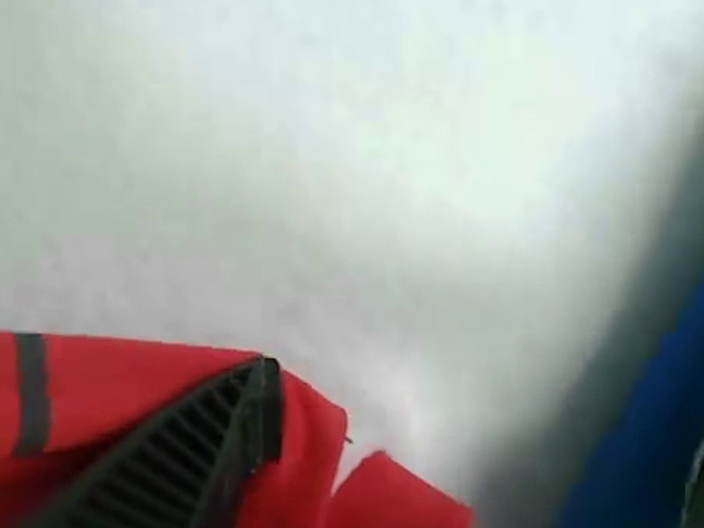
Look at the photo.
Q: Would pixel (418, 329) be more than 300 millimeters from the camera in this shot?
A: No.
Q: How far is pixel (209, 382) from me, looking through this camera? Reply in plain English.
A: The camera is separated from pixel (209, 382) by 119 millimeters.
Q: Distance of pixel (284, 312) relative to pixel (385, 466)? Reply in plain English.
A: The real-world distance between pixel (385, 466) and pixel (284, 312) is approximately 35 millimeters.
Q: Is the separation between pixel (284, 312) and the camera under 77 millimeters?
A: No.
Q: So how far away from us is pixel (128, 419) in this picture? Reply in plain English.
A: Pixel (128, 419) appears at a camera distance of 120 millimeters.
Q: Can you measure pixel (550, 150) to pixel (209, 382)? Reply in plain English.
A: The distance of pixel (550, 150) from pixel (209, 382) is about 77 millimeters.
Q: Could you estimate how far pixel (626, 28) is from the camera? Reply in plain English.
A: Pixel (626, 28) appears at a camera distance of 138 millimeters.
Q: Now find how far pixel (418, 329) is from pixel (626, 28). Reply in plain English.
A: From pixel (626, 28) to pixel (418, 329) it is 69 millimeters.
